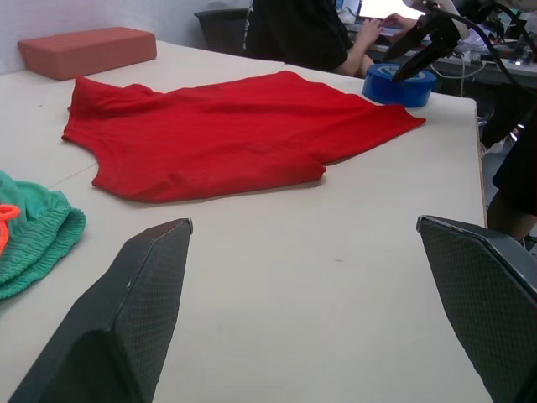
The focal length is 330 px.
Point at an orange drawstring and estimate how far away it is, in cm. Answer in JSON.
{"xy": [13, 213], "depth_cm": 24.3}
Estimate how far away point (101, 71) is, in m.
0.639
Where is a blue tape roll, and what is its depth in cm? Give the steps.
Location: (411, 92)
Endpoints: (365, 78), (430, 93)
Span in pixels = √((430 − 365)² + (93 − 78)²) = 67 px
Actual span ≈ 11.1 cm
Distance from the camera = focal length × actual span / span in pixels = 330 × 11.1 / 67 = 54.7 cm
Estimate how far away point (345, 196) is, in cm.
34.0
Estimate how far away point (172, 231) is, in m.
0.084
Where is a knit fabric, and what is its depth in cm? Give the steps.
Location: (265, 132)
Endpoints: (72, 141), (406, 131)
Span in pixels = √((406 − 72)² + (141 − 131)²) = 334 px
Actual span ≈ 45.0 cm
Distance from the camera = focal length × actual span / span in pixels = 330 × 45.0 / 334 = 44.5 cm
